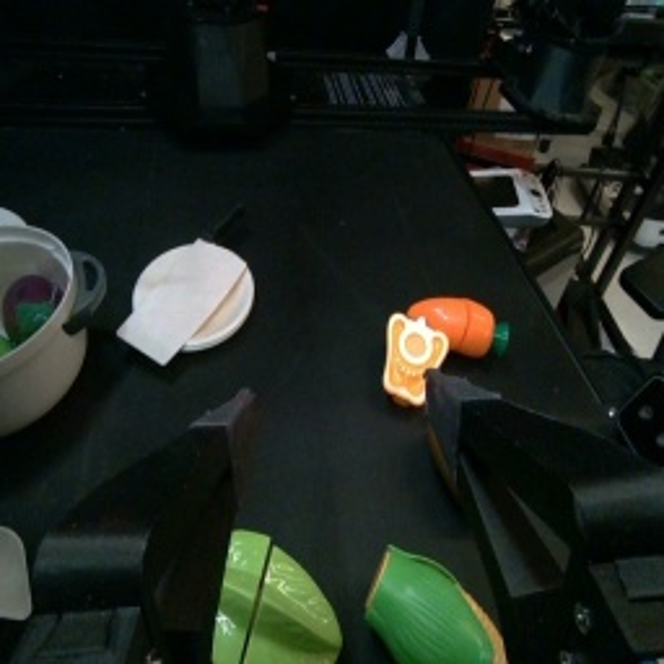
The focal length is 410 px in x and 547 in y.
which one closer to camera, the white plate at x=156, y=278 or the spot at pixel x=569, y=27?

The white plate at x=156, y=278

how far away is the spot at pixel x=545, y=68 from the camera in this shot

0.582 meters

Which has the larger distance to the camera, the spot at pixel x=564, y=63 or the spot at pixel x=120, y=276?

The spot at pixel x=564, y=63

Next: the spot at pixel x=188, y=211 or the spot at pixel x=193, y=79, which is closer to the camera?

The spot at pixel x=188, y=211

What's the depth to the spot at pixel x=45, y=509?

0.251 meters

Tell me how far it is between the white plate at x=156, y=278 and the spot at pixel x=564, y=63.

0.584 meters

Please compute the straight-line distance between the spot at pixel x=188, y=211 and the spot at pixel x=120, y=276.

0.093 meters

